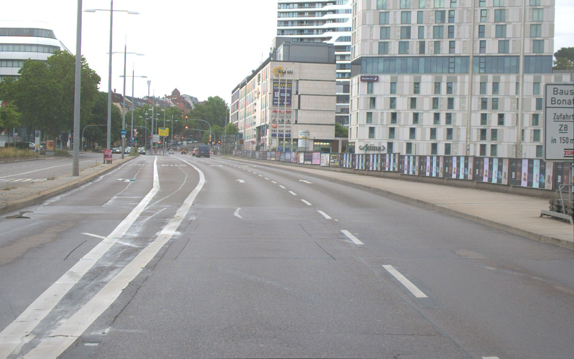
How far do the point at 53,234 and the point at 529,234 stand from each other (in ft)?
27.9

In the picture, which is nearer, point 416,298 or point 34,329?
point 34,329

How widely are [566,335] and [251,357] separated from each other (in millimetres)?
2778

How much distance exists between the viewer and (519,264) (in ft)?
45.0

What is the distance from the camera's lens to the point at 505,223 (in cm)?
2053

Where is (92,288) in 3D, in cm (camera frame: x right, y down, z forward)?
(-207, 120, 1097)

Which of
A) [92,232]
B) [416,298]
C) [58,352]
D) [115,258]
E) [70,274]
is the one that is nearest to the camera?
[58,352]

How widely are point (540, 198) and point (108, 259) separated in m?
18.3

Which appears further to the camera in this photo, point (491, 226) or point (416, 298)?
point (491, 226)

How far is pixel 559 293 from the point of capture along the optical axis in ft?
36.2

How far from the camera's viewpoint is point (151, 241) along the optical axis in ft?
54.1

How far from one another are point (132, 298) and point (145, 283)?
3.31 feet

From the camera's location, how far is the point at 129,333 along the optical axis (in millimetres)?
8451

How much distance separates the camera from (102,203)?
27.2 meters

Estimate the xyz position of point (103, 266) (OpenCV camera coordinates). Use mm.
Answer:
(-2363, 1171, 13357)

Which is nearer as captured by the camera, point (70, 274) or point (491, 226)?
point (70, 274)

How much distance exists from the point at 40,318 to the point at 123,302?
1.14 meters

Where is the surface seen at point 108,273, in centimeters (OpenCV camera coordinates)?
(-215, 117, 1244)

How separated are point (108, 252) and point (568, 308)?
711 centimetres

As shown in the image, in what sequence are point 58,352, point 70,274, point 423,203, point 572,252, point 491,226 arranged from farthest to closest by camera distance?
point 423,203 → point 491,226 → point 572,252 → point 70,274 → point 58,352

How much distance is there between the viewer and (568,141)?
20.8 m

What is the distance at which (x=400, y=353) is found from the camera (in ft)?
25.6

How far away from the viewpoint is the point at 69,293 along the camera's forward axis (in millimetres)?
10625
